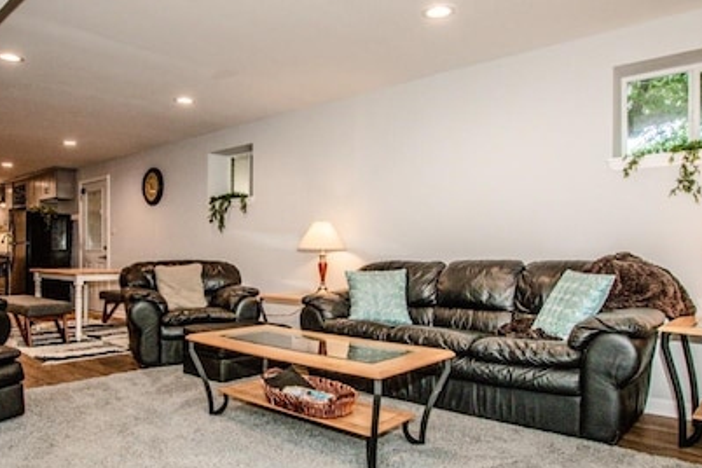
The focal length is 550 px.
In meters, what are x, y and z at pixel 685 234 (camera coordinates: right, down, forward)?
(2.01, 0.02, 3.51)

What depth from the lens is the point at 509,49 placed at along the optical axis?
4.09m

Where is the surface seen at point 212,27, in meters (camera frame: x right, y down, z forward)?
(-0.88, -1.29, 3.49)

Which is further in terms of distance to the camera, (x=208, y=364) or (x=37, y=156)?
(x=37, y=156)

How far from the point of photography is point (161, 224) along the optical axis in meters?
7.19

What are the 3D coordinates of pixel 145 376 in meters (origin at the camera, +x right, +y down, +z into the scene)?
(-1.59, 1.10, 4.07)

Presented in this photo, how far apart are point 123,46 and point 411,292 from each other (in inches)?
107

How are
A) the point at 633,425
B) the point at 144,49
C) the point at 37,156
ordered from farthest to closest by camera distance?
the point at 37,156 → the point at 144,49 → the point at 633,425

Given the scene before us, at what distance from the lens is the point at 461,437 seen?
289cm

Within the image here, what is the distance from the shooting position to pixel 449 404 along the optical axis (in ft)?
11.1

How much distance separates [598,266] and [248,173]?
13.6ft

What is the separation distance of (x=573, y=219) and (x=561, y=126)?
65 cm

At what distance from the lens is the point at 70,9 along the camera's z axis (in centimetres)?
318

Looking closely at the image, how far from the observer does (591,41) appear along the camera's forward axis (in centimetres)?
389

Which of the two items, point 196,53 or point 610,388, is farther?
point 196,53

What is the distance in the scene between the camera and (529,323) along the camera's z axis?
11.8ft

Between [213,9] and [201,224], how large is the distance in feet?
12.3

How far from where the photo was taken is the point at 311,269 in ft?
17.8

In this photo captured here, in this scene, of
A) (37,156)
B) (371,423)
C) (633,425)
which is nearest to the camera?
(371,423)

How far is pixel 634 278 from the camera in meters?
3.40

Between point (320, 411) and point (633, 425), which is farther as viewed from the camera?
point (633, 425)

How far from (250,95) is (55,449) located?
342 cm

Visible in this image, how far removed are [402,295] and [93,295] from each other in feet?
19.9
